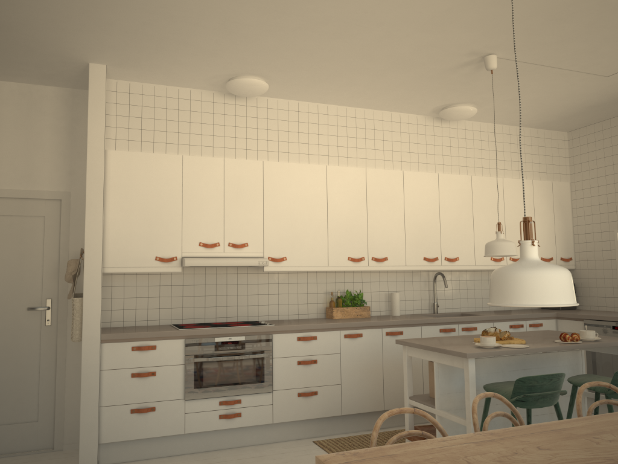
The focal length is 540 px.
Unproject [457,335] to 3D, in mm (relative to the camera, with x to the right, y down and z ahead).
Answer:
(1368, 987, 4943)

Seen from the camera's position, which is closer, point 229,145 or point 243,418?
point 243,418

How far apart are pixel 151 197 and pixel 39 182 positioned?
91cm

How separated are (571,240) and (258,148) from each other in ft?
11.9

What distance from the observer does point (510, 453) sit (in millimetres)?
1647

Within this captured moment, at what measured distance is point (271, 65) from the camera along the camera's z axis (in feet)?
13.2

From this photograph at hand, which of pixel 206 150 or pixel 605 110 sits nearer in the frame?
pixel 206 150

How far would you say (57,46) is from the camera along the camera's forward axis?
364cm

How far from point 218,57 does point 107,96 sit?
103 cm

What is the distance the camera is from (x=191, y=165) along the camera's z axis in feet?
14.5

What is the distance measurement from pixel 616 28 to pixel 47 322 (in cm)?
462

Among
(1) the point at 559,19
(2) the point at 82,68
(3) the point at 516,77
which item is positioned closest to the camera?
(1) the point at 559,19

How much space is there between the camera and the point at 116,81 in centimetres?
426

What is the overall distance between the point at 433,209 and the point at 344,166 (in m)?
1.02

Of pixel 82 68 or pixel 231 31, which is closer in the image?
pixel 231 31

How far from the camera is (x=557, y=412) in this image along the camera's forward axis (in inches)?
122

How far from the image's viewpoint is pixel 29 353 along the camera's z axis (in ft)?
13.7

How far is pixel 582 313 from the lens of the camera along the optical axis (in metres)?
5.14

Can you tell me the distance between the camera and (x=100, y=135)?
391 cm

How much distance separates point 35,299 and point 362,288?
9.43ft

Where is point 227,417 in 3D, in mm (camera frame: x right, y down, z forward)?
(-620, 1443, 4088)

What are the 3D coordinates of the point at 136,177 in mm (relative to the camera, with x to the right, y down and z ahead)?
(-1368, -396, 4236)

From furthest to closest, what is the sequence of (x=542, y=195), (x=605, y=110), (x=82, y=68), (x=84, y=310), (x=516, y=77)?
1. (x=542, y=195)
2. (x=605, y=110)
3. (x=516, y=77)
4. (x=82, y=68)
5. (x=84, y=310)
